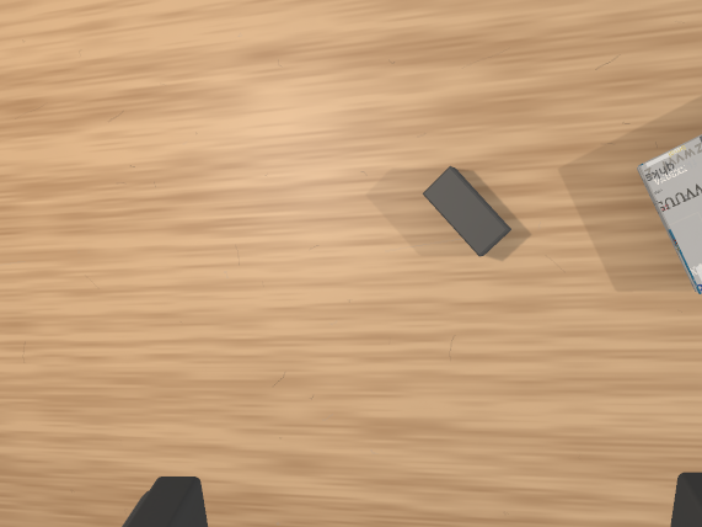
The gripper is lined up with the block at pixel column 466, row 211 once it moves 1.6 centimeters right and 0.8 centimeters up.
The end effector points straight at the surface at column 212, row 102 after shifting 14.7 centimeters left and 6.2 centimeters up.
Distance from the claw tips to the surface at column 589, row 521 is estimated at 28.4 centimeters.
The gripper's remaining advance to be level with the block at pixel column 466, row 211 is 25.3 centimeters.
